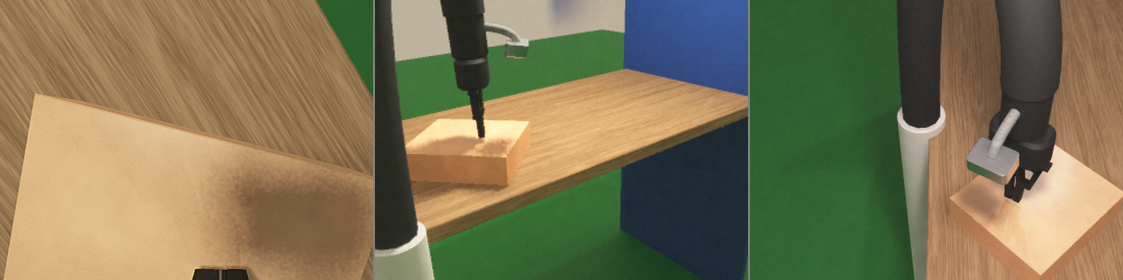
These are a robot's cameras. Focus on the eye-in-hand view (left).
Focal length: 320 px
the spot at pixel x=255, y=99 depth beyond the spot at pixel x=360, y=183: 0.060 m
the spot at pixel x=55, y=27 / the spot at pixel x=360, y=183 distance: 0.206 m
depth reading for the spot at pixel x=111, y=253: 0.166 m
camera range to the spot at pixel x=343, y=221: 0.150 m
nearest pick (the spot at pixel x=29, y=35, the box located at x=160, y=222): The box located at x=160, y=222
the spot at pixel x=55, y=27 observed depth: 0.223 m
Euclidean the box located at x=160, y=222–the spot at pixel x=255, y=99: 0.101 m
